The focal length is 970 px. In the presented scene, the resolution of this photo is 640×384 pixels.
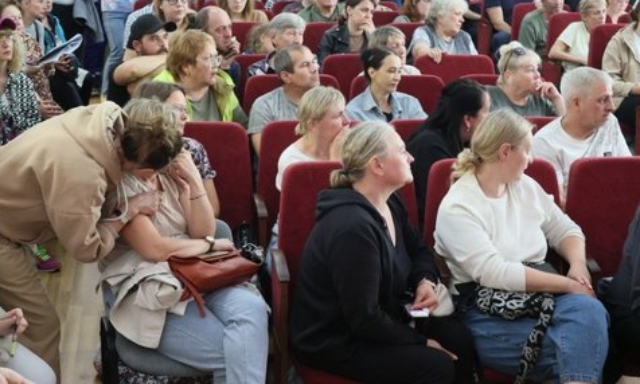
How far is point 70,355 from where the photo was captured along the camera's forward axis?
12.4 ft

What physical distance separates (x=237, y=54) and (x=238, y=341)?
3.05 meters

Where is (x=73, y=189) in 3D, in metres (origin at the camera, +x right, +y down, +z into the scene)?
(-0.71, -0.01, 2.76)

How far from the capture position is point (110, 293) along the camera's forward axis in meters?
3.11

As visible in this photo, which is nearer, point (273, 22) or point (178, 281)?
point (178, 281)

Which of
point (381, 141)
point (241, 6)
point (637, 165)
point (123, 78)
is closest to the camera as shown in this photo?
point (381, 141)

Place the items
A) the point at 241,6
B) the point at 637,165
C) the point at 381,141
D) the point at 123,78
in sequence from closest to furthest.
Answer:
the point at 381,141 < the point at 637,165 < the point at 123,78 < the point at 241,6

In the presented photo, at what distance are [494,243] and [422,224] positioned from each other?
0.64 meters

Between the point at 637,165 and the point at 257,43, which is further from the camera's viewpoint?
the point at 257,43

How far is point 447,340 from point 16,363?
1307mm

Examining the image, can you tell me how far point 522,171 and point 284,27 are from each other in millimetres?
2613

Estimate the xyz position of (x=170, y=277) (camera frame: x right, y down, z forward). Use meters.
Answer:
(-0.46, 0.26, 2.96)

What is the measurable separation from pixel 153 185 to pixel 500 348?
1.22 meters

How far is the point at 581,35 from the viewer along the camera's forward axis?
687 cm

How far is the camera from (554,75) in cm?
707

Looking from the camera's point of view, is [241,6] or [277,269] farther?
[241,6]

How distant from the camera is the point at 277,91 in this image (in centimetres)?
459

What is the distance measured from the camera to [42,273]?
458cm

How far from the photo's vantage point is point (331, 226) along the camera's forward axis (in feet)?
9.55

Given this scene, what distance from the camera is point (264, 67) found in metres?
5.35

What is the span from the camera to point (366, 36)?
6164 mm

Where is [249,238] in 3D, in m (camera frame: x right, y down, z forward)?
(-0.28, 0.19, 3.88)

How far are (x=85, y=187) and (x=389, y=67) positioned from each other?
6.95ft
